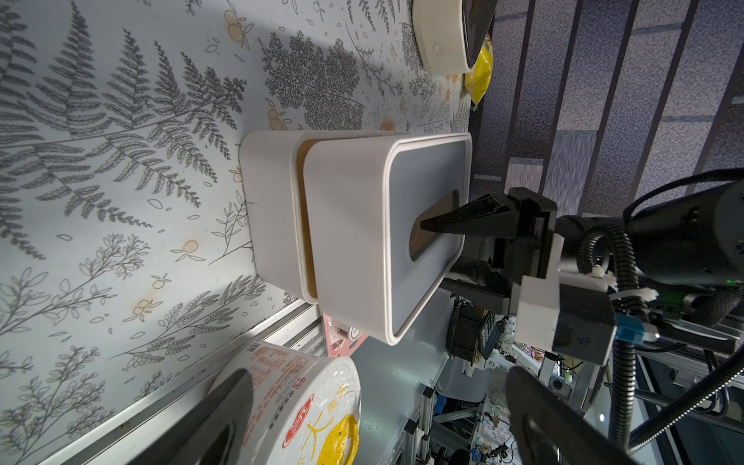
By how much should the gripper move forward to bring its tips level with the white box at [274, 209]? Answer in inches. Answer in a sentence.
The along-axis distance from the fingertips to the white box at [274, 209] works out to 4.3 inches.
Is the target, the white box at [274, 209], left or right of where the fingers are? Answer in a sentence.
Aligning the TCP with the white box at [274, 209] requires a shift to the left.
